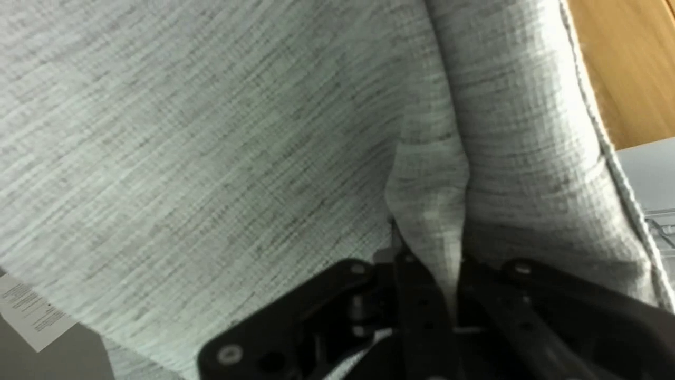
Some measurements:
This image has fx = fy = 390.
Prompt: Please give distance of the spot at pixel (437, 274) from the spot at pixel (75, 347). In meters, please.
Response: 1.726 m.

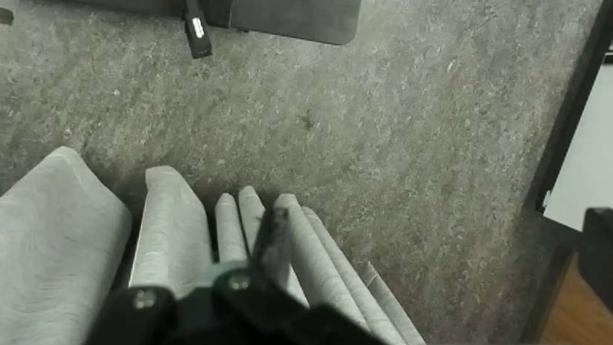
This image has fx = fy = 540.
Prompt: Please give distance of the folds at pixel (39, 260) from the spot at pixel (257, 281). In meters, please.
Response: 0.838 m.

